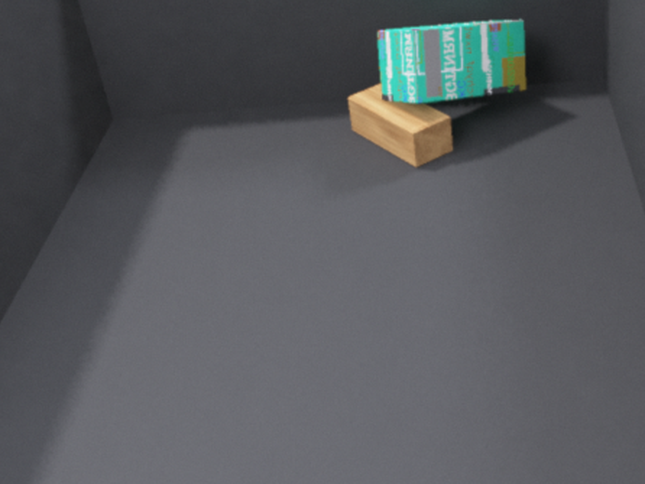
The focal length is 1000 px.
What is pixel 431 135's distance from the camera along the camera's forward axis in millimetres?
655

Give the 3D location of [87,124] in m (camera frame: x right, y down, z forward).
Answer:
(-0.169, -0.084, 0.735)

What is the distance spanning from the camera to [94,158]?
0.737 meters

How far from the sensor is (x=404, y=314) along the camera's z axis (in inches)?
21.03

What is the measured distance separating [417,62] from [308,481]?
30.2 centimetres

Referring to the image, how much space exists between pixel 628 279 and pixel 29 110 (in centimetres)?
37.9

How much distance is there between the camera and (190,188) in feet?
2.233

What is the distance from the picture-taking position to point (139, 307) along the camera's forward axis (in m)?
0.575

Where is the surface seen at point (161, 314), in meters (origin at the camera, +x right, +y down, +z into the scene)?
(-0.091, 0.041, 0.566)

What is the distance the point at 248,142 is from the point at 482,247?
0.727 ft

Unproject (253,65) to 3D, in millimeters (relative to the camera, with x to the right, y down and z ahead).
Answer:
(-51, -131, 751)

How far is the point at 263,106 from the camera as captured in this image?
769 mm

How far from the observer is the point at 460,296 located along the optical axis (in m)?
0.540

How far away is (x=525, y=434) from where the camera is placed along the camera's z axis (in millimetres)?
449

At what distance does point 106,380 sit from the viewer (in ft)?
1.719
